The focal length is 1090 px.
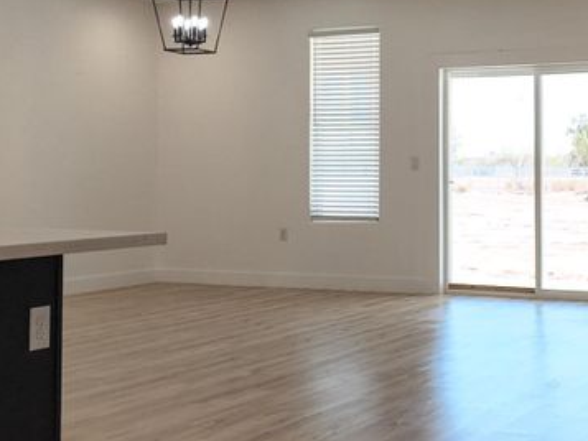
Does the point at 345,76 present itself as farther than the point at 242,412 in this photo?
Yes

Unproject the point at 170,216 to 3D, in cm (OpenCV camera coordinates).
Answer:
(-116, -5, 1091)

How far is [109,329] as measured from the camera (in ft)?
25.6

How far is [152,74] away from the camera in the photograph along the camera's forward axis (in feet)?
35.4

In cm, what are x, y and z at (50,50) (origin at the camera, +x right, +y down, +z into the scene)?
(-202, -145, 958)

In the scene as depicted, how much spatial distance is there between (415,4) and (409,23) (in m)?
0.18

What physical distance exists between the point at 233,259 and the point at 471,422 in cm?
595

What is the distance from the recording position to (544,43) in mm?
8788

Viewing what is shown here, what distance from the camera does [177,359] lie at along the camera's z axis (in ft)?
21.5

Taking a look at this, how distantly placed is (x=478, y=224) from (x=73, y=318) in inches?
134

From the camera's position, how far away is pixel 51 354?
11.5 ft

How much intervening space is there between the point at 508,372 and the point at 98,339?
9.21 feet

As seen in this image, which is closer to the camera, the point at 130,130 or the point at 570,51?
the point at 570,51

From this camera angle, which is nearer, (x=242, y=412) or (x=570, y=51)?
(x=242, y=412)

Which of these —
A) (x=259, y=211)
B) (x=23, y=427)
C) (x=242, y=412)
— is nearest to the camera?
(x=23, y=427)

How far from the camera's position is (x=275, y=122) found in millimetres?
10228

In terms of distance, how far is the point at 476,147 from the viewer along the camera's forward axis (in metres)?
9.36

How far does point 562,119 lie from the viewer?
8889 mm

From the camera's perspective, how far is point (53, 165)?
31.8 feet

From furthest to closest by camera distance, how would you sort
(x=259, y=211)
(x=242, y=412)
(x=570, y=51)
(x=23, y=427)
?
1. (x=259, y=211)
2. (x=570, y=51)
3. (x=242, y=412)
4. (x=23, y=427)

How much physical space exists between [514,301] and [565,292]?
460mm

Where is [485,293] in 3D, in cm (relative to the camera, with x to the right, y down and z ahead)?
(164, 64, 931)

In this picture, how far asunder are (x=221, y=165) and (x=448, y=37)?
2.60 m
